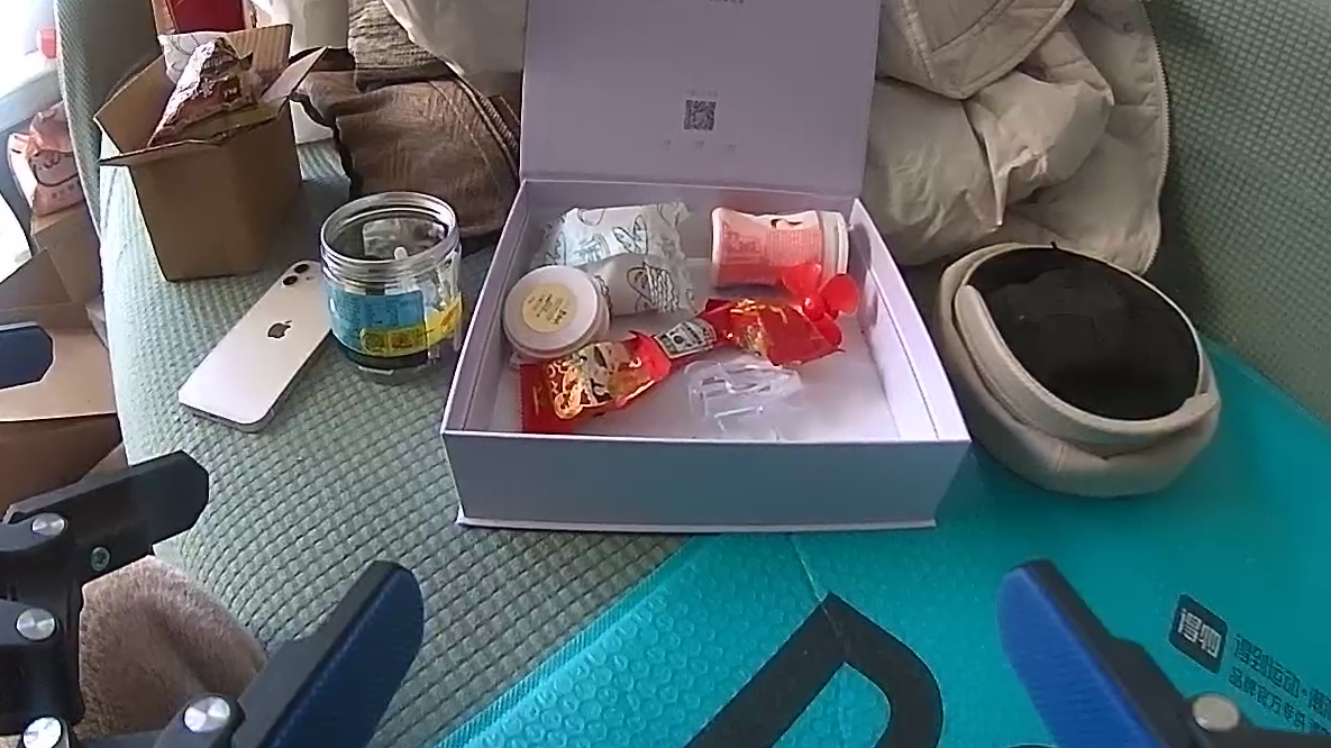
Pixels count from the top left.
With pixel x growing to the right, is the x of the white phone at (256, 359) minus the x of the beige cap at (1082, 371) positive or negative?
[A] negative
[B] positive
-> [A] negative
If the pink cup at (778, 247) and the white phone at (256, 359) were both pushed leftward across the camera's view, which of the white phone at (256, 359) or the pink cup at (778, 247) would be in the lead?
[A] the white phone
[B] the pink cup
-> [A] the white phone
If someone pokes the right side of the beige cap at (1082, 371) from the camera's perspective, does it slide farther or closer with respect to the pink cup at (778, 247)?
[A] farther
[B] closer
-> [B] closer
